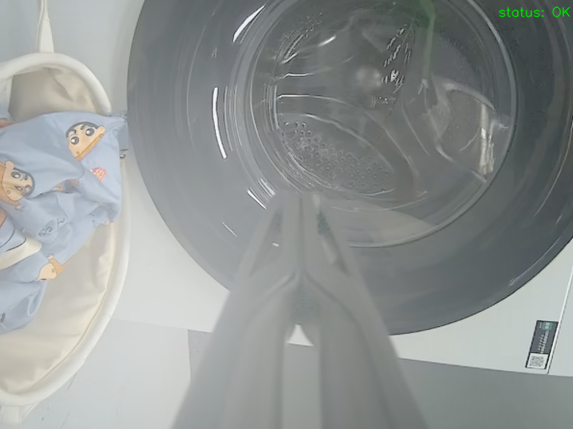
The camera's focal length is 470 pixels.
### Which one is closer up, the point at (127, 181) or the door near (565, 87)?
the door near (565, 87)

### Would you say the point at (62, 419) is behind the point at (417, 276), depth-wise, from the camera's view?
yes

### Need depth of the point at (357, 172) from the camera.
0.574 m

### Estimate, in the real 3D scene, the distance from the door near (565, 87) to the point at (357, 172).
0.249 m

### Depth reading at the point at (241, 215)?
0.580 m

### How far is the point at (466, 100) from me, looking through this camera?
0.522 m

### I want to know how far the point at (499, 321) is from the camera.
0.589 m

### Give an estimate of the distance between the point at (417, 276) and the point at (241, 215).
0.224 m

